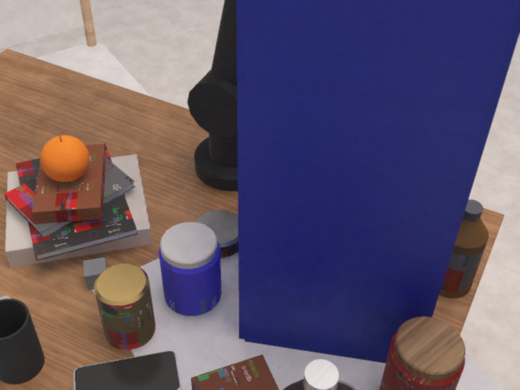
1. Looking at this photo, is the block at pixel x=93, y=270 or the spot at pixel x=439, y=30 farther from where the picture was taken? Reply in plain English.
Depth comparison of the block at pixel x=93, y=270 and the spot at pixel x=439, y=30: the farther is the block at pixel x=93, y=270.
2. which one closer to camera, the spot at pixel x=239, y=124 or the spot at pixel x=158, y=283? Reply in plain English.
From the camera's viewpoint, the closer of the spot at pixel x=239, y=124 and the spot at pixel x=158, y=283 is the spot at pixel x=239, y=124.
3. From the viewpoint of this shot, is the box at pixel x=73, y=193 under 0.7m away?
no
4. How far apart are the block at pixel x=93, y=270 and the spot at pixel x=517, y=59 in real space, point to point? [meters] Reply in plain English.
The distance of the block at pixel x=93, y=270 from the spot at pixel x=517, y=59 is about 2.317m.
